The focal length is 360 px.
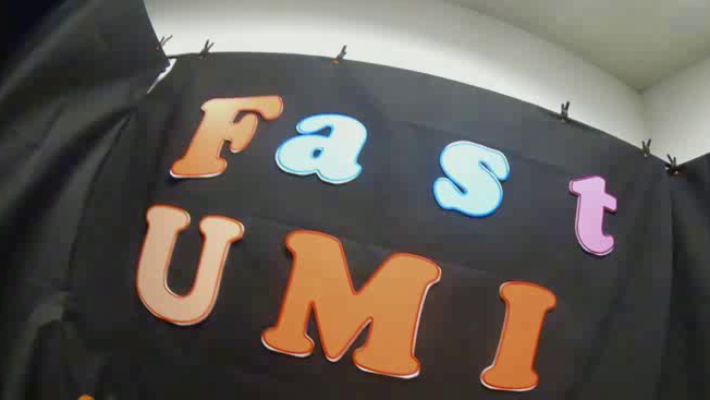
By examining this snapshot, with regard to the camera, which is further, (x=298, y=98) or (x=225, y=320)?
(x=298, y=98)

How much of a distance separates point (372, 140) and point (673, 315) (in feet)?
3.56

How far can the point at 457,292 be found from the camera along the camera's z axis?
2.486ft

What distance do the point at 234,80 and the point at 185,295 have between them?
0.74 metres

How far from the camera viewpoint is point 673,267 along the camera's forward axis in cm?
80.0

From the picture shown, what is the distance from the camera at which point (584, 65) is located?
5.639ft

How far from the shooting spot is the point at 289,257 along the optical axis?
800mm

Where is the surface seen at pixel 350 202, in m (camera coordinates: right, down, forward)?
(-0.012, 0.005, 0.859)

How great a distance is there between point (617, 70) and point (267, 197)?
7.463 feet

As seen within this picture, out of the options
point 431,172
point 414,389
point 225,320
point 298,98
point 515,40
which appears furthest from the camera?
point 515,40

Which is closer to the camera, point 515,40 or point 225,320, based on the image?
point 225,320

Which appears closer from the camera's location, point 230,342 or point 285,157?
point 230,342

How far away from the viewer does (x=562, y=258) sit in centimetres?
80.1

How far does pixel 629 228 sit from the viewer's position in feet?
2.80

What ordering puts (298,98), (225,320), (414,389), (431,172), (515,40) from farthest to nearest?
1. (515,40)
2. (298,98)
3. (431,172)
4. (225,320)
5. (414,389)

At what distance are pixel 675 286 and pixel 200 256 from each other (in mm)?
1379

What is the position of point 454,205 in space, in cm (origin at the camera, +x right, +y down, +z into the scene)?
(24.3, 1.2, 85.7)

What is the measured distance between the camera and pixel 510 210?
855mm

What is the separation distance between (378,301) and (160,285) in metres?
0.55

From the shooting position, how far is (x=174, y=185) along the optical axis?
2.917ft

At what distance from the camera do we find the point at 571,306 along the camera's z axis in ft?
2.44

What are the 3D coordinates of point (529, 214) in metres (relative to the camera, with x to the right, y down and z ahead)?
(0.450, 0.029, 0.852)

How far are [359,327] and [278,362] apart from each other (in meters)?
0.21
